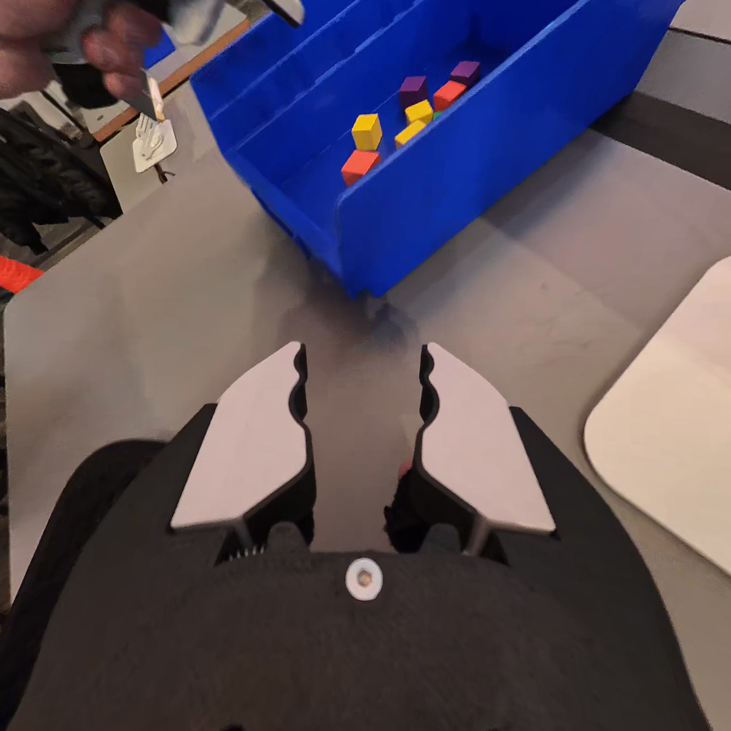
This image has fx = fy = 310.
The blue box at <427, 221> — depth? ~198 mm.
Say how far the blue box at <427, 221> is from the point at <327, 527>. ~203 mm.
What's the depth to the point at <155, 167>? ~1019 mm.
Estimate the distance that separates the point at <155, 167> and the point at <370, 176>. ~1259 mm.
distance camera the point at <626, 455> ~159 mm.
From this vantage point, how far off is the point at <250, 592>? ~47 mm.
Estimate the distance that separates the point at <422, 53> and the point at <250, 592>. ~442 mm.
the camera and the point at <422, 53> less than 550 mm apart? Yes.
